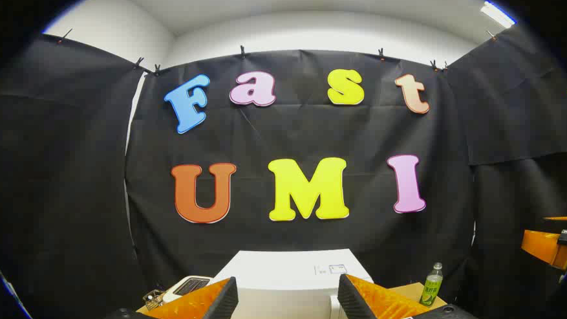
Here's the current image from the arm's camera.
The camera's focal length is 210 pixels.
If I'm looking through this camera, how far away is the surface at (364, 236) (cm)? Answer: 74.0 cm
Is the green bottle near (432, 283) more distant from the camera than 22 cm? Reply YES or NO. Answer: YES
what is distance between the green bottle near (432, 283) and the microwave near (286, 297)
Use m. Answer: 0.460 m
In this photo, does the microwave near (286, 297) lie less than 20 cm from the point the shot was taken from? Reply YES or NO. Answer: NO
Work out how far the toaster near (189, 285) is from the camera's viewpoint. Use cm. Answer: 44.9 cm
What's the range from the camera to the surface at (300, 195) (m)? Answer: 0.819 m
